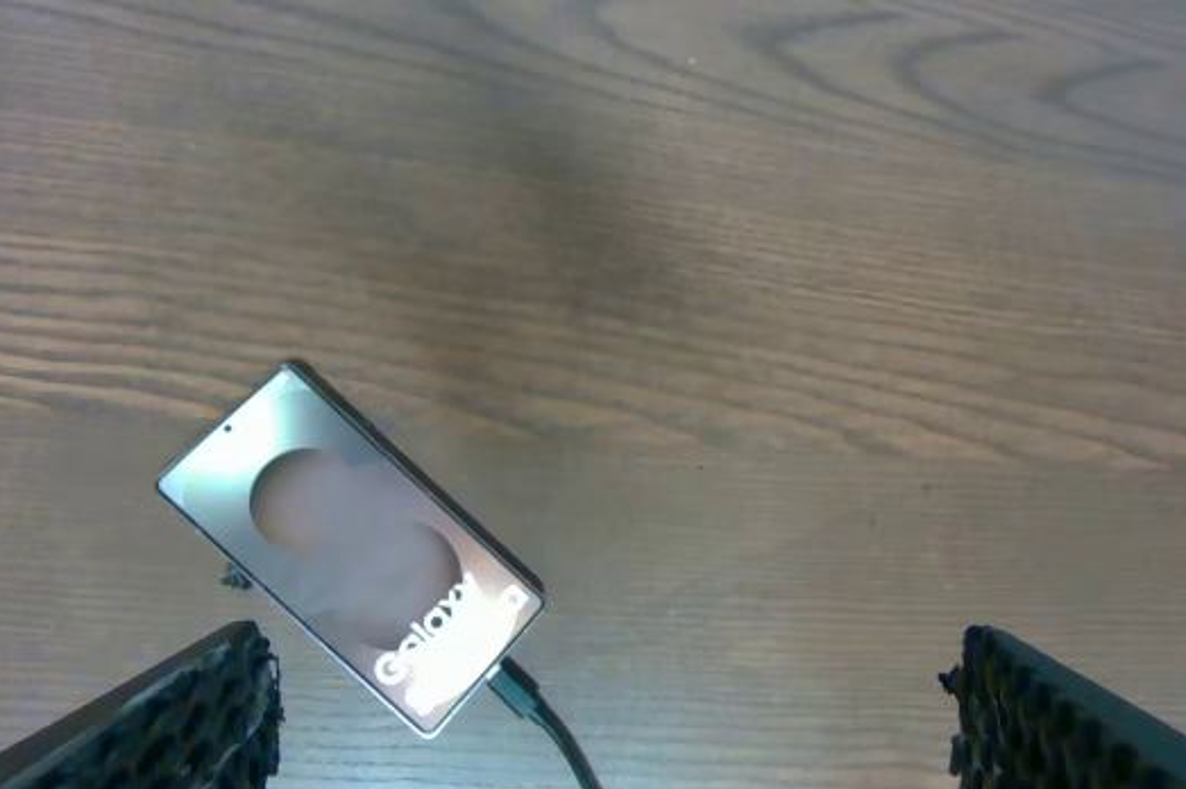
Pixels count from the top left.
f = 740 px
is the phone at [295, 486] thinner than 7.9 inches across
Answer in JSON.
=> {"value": true}
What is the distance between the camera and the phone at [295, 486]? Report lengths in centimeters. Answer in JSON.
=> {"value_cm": 32.9}
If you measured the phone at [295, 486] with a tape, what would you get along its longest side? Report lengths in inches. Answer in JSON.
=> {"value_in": 6.5}
